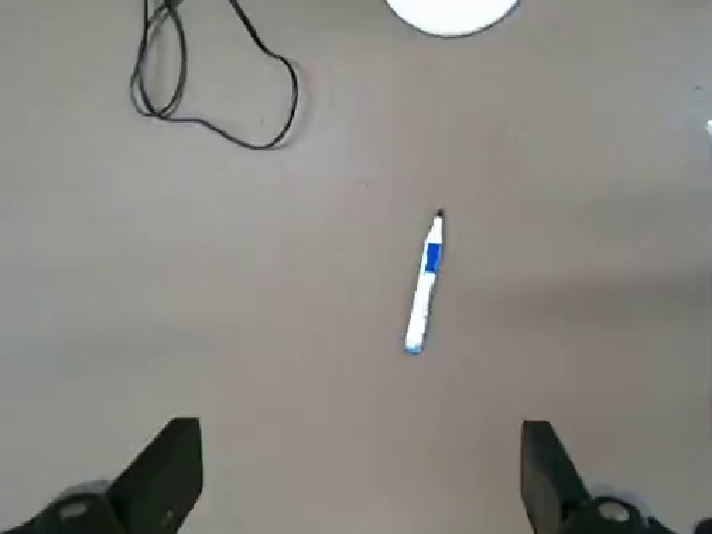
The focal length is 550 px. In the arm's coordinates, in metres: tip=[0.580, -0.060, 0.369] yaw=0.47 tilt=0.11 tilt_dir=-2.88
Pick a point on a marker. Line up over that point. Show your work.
Marker: at (430, 264)
Going straight down, the gripper lands at: (431, 265)
Offset right in the image ≈ -0.001 m
Offset up in the image ≈ 0.000 m
Image right, in the arm's axes = (cos(yaw), sin(yaw)) = (cos(0.47), sin(0.47)) = (0.892, 0.453)
Image up, in the arm's axes = (-sin(yaw), cos(yaw)) = (-0.453, 0.892)
Move = offset right × image right + offset up × image up = -0.001 × (0.892, 0.453) + 0.000 × (-0.453, 0.892) = (-0.001, 0.000) m
Target = tip + move = (0.580, -0.060) + (-0.001, 0.000) = (0.579, -0.060) m
Distance to move = √((-0.001)² + 0.000²) = 0.001 m
Already lined up (within 0.02 m)? 0.001 < 0.02, so yes
